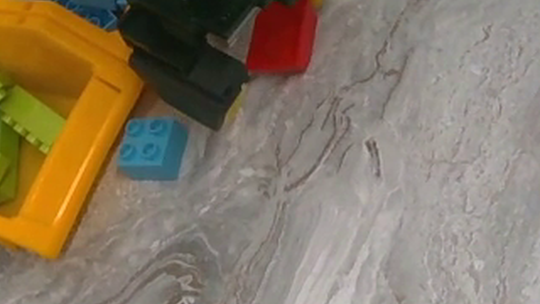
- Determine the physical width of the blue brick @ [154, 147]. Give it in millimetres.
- Around 39 millimetres, I'd say.
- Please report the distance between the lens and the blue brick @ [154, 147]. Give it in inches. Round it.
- Depth: 15 inches.
